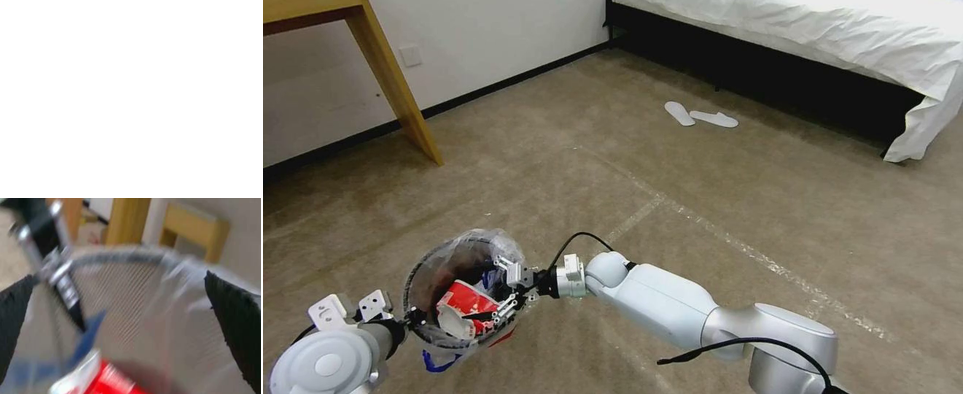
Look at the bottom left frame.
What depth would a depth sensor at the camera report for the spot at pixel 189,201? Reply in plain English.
The camera is separated from the spot at pixel 189,201 by 155 centimetres.

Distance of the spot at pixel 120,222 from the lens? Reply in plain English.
The spot at pixel 120,222 appears at a camera distance of 152 centimetres.

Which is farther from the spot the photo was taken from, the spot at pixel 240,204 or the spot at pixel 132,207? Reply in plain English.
Comparing how far the spot at pixel 240,204 and the spot at pixel 132,207 are from the camera, the farther is the spot at pixel 132,207.

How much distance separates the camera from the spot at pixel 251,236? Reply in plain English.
The depth of the spot at pixel 251,236 is 132 centimetres.

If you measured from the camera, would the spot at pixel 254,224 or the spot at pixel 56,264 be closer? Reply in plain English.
The spot at pixel 254,224 and the spot at pixel 56,264 differ in depth, and the closer of them is the spot at pixel 56,264.

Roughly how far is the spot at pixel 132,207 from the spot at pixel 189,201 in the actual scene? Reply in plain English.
The spot at pixel 132,207 and the spot at pixel 189,201 sit about 40 centimetres from each other.

